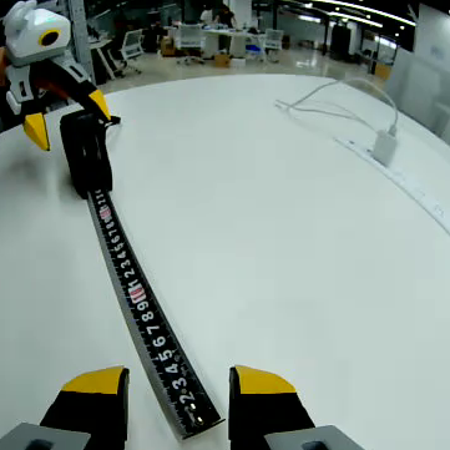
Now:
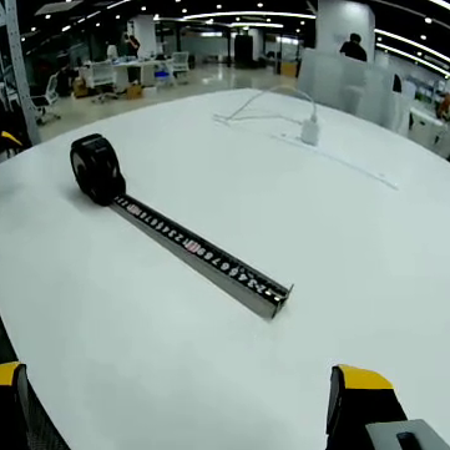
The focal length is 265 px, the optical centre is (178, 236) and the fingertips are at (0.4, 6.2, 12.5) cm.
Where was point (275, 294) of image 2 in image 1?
[199, 413]
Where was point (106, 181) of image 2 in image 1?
[89, 170]
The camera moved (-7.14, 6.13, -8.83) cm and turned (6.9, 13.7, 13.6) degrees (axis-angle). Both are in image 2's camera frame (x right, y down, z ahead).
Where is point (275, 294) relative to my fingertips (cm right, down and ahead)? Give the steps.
In image 1: (199, 413)
Lens distortion: too large to triangulate
Depth by eye ≈ 20.1 cm
Right of the camera ≈ 7.9 cm
Down from the camera ≈ 4.7 cm
Offset = (right, down, depth) − fingertips = (7.9, 4.7, 20.1) − (0.4, 6.2, 12.5) = (7.5, -1.5, 7.6) cm
Between the fingers? no
